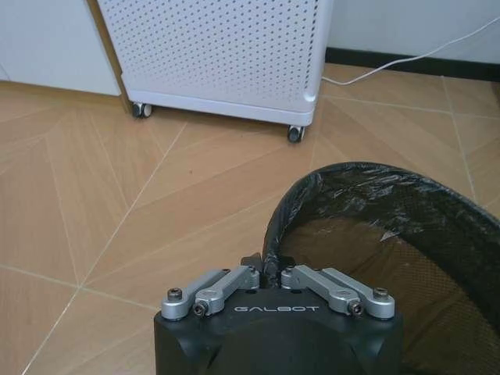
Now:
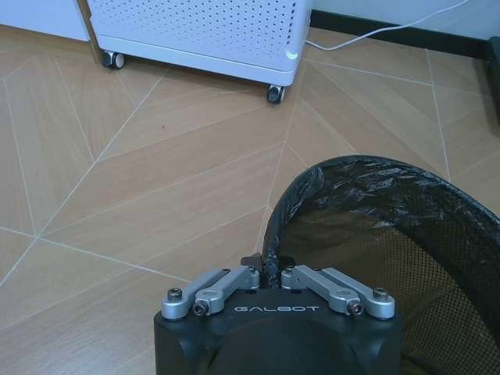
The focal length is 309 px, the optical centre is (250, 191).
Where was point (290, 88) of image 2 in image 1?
[309, 127]
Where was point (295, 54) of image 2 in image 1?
[313, 96]
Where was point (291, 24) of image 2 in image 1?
[308, 71]
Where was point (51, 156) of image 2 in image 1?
[89, 206]
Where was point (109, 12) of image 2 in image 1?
[139, 69]
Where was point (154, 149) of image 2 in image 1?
[183, 195]
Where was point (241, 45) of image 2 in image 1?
[260, 92]
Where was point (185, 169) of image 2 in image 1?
[213, 213]
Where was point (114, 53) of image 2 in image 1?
[142, 104]
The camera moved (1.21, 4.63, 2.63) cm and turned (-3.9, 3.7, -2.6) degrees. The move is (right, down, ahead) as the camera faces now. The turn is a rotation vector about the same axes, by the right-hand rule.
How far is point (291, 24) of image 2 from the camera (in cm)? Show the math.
Same point in image 1: (308, 71)
Lens distortion: small
With the camera's turn undone = (308, 71) rotated by (3.9, -3.7, 2.6) degrees = (295, 50)
Parallax in y = 50 - 24 = 26 px
Pixels from centre = 50 - 191 = -141 px
Depth = (focal length × move down - pixels from centre × move ahead) / parallax = (309 × 4.63 - (-141) × 2.63) / 26 = (1430.67 - (-370.83)) / 26 = 1801.5 / 26 = 69.3 cm
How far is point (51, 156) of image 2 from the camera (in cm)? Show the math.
Same point in image 1: (89, 206)
Lens distortion: small
With the camera's turn undone = (89, 206) rotated by (3.9, -3.7, 2.6) degrees = (63, 177)
Parallax in y = 177 - 156 = 21 px
Pixels from centre = 177 - 191 = -14 px
Depth = (focal length × move down - pixels from centre × move ahead) / parallax = (309 × 4.63 - (-14) × 2.63) / 21 = (1430.67 - (-36.82)) / 21 = 1467.49 / 21 = 69.9 cm
